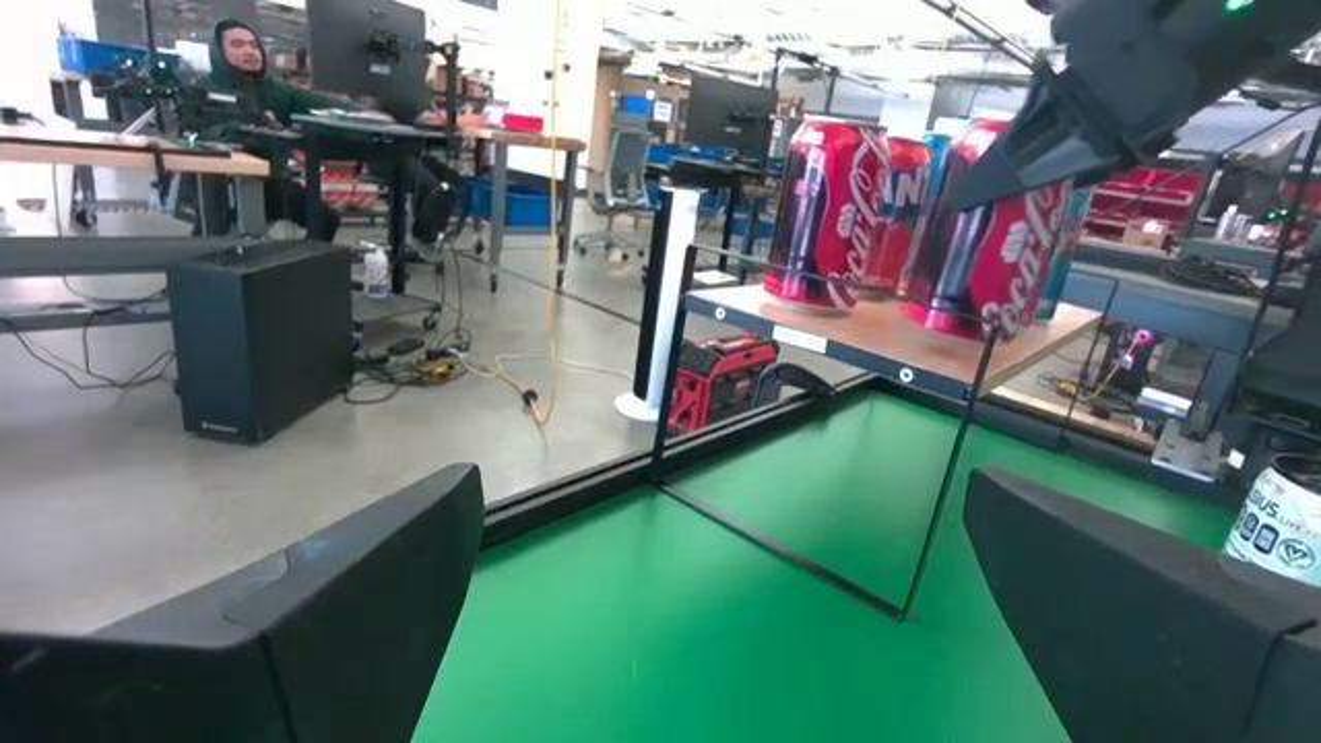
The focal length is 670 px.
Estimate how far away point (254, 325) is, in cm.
186.1
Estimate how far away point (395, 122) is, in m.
2.663
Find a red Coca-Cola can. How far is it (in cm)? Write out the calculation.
Location: (836, 164)
Edge pixels: (778, 204), (881, 223)
Span in pixels = sqrt((881 - 778)**2 + (223 - 204)**2) = 105 px
Physical span ~ 6.8 cm
Depth = focal length * physical span / span in pixels = 670 * 6.8 / 105 = 43.4 cm
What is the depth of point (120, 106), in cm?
238.6
